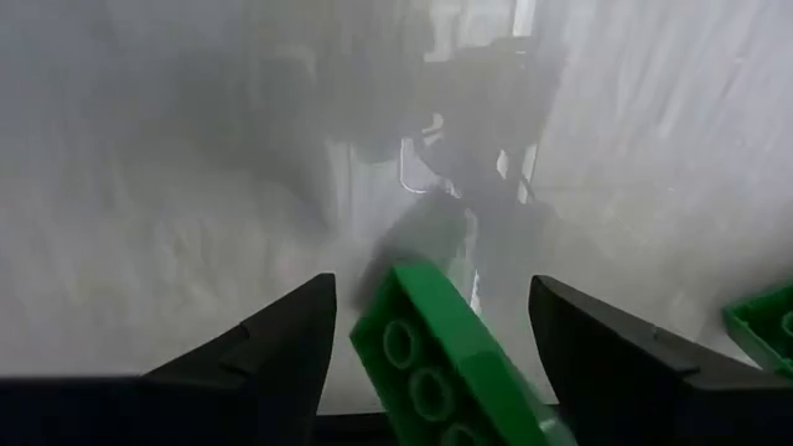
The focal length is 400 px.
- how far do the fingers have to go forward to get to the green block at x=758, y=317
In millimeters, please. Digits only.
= 28
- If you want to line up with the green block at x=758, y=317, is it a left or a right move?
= right
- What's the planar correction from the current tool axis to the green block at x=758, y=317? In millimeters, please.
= 123 right / 28 down
